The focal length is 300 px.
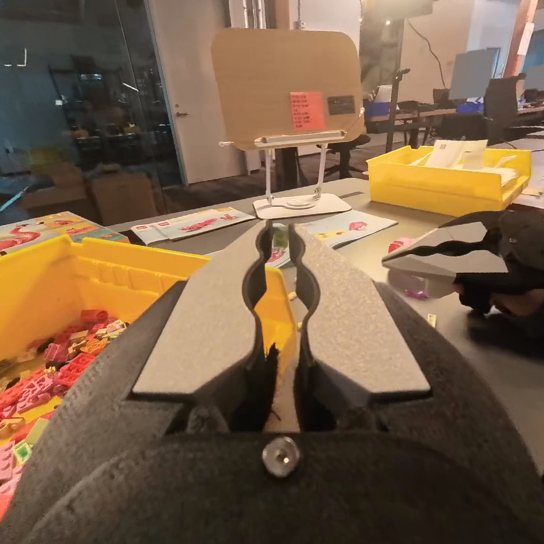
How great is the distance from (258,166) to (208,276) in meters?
4.83

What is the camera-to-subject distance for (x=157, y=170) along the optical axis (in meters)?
4.10

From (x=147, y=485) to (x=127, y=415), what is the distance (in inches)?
0.66

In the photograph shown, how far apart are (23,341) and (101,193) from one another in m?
2.72

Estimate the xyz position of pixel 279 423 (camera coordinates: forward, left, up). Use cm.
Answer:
(24.1, -0.7, -11.9)

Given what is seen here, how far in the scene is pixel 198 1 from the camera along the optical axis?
3386mm

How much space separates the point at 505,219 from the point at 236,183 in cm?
402.0

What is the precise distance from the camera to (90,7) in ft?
10.80

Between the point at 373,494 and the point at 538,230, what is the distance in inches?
12.40

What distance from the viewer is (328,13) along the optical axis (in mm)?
4534

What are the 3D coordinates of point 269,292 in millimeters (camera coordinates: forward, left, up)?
(258, 1, -16)

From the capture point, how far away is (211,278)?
0.321 ft

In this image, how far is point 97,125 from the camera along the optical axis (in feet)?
12.68

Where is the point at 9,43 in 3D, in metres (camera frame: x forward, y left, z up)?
(3.369, 2.983, 2.616)

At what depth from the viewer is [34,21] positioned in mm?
3357

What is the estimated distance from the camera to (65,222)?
1.731ft

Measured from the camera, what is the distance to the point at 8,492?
20.8 cm
